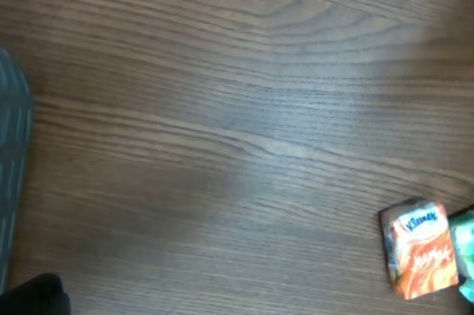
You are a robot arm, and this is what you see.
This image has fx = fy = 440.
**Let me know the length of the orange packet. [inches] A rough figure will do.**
3 inches

